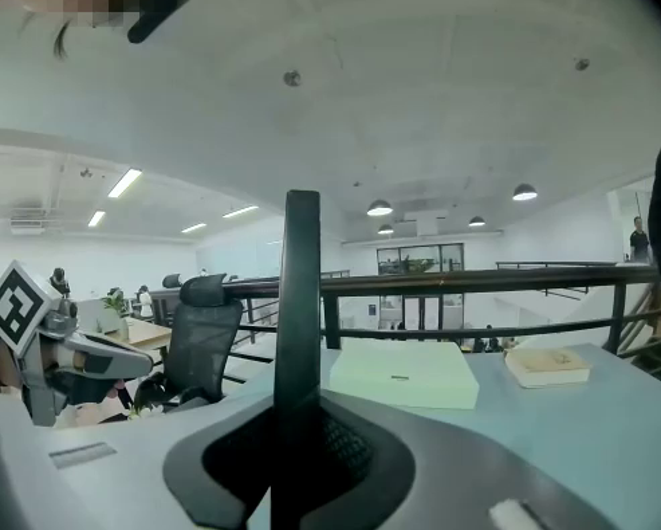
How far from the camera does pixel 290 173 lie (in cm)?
333.2

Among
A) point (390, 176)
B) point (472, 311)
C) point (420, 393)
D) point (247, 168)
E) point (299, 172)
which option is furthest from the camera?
point (472, 311)

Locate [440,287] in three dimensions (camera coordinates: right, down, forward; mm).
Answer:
(404, 75, 707)

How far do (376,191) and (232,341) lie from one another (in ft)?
16.353

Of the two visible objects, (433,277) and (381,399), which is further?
(433,277)

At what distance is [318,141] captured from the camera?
10.677ft

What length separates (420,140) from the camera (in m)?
3.472

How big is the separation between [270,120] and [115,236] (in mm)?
4667

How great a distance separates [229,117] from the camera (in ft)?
6.362

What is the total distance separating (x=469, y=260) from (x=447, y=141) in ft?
11.772

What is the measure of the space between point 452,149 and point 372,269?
4.025 m

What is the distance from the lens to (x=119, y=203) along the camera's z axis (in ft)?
9.891

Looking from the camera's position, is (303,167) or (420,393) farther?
(303,167)

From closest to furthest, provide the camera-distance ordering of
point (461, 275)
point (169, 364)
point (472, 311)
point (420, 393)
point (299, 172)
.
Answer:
point (420, 393) → point (461, 275) → point (169, 364) → point (299, 172) → point (472, 311)

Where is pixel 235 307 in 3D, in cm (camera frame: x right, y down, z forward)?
(-43.9, 19.4, 85.1)

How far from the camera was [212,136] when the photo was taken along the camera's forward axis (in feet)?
6.089

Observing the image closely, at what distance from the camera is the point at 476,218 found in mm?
5254

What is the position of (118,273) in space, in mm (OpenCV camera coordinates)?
(-5089, 22, 3333)

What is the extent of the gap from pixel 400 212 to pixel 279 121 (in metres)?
4.302

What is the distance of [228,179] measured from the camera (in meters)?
2.265

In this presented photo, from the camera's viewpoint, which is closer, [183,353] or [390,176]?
[183,353]

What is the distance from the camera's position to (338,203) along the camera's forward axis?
533.8cm

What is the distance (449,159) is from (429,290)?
4.601 m
